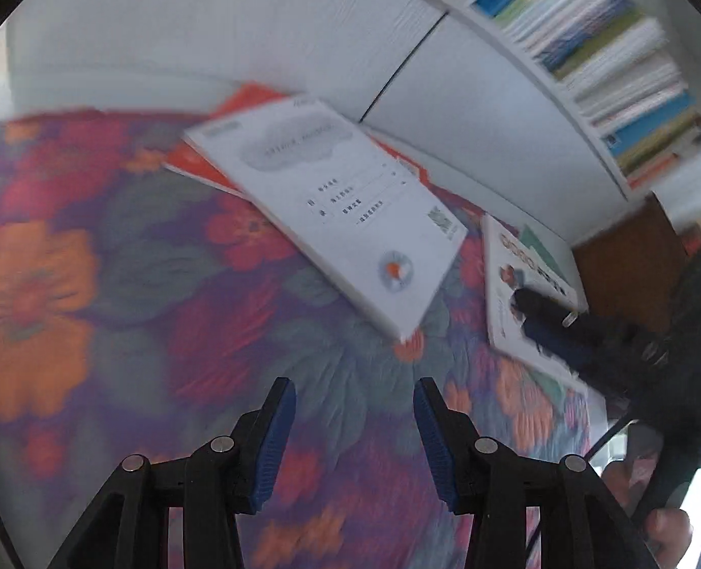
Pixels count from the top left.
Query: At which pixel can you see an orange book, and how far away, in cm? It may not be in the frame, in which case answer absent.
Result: 197,162, 19 centimetres
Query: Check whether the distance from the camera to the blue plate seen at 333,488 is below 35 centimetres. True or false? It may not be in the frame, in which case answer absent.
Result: absent
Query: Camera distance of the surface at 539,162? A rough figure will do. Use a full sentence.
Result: The image puts the surface at 539,162 at a depth of 37 centimetres.
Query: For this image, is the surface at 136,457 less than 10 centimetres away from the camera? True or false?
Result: true
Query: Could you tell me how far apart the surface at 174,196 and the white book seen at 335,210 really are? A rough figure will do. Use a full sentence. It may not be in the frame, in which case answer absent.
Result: The actual distance between the surface at 174,196 and the white book seen at 335,210 is close to 11 centimetres.
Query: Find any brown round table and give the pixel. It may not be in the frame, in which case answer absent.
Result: absent
